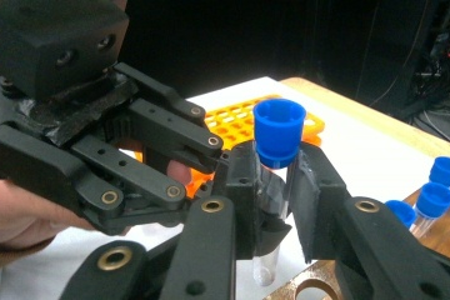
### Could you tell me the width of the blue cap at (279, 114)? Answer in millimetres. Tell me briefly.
Close to 13 millimeters.

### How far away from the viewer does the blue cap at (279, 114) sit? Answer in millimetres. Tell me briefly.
That's 79 millimeters.

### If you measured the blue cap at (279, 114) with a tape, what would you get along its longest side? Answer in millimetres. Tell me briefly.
Roughly 20 millimeters at its longest.

